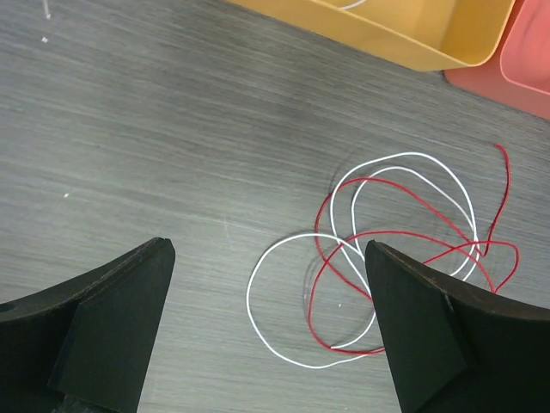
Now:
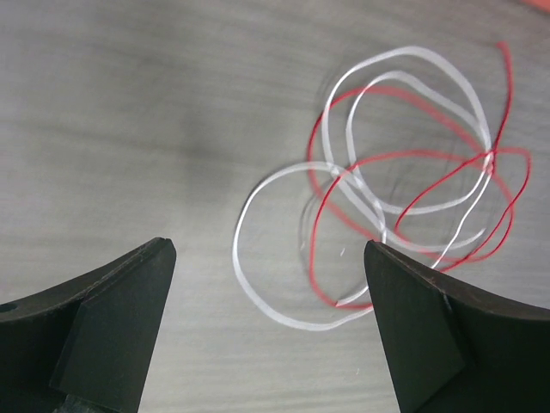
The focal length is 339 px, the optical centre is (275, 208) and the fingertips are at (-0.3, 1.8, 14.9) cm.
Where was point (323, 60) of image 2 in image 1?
[336, 151]
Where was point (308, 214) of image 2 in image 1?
[312, 271]
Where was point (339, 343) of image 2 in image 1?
[330, 381]
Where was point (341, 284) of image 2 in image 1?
[337, 331]
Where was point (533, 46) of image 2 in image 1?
[533, 146]
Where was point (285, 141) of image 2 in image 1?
[298, 213]
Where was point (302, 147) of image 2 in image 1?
[311, 218]
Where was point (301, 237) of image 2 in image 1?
[304, 289]
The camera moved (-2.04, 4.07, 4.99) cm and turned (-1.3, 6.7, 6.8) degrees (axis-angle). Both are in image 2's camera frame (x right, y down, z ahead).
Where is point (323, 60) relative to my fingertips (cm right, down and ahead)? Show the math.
Same point in image 1: (336, 151)
Lens distortion: small
With the camera's turn undone = (336, 151) rotated by (1.3, -6.7, -6.8) degrees = (288, 139)
Disparity in y = 139 - 60 = 79 px
Pixels from centre = 139 - 208 = -69 px
Depth = (focal length * move down - pixels from centre * move ahead) / disparity = (339 * 4.07 - (-69) * 4.99) / 79 = (1379.73 - (-344.31)) / 79 = 1724.04 / 79 = 21.8 cm
Right of the camera = (x - centre x) * depth / focal length = (323 - 275) * 21.8 / 339 = 3.1 cm
Down from the camera = (y - centre y) * depth / focal length = (60 - 208) * 21.8 / 339 = -9.5 cm
Offset = (right, down, depth) - fingertips = (3.1, -9.5, 21.8) - (-0.3, 1.8, 14.9) = (3.4, -11.3, 6.9) cm
If I closed now, would that point be between the fingertips? no
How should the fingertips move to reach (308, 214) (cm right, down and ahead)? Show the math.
Same point in image 1: (312, 271)
Lens distortion: small
With the camera's turn undone = (312, 271) rotated by (1.3, -6.7, -6.8) degrees = (279, 260)
Disparity in y = 260 - 214 = 46 px
Pixels from centre = 260 - 208 = 52 px
Depth = (focal length * move down - pixels from centre * move ahead) / disparity = (339 * 4.07 - 52 * 4.99) / 46 = (1379.73 - 259.48) / 46 = 1120.25 / 46 = 24.4 cm
Right of the camera = (x - centre x) * depth / focal length = (308 - 275) * 24.4 / 339 = 2.4 cm
Down from the camera = (y - centre y) * depth / focal length = (214 - 208) * 24.4 / 339 = 0.4 cm
Offset = (right, down, depth) - fingertips = (2.4, 0.4, 24.4) - (-0.3, 1.8, 14.9) = (2.7, -1.4, 9.5) cm
If I closed now, would that point be between the fingertips? no
